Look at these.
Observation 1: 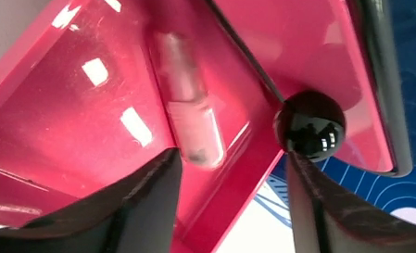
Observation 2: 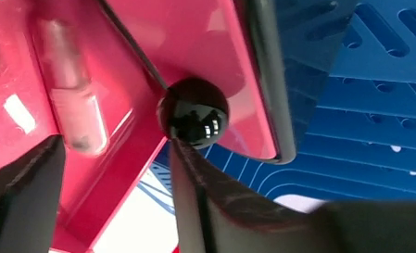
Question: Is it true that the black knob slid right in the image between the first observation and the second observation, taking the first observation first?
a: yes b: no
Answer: b: no

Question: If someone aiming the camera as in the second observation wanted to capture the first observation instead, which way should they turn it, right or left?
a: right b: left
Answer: b: left

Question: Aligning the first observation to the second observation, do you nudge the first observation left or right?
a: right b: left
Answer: b: left

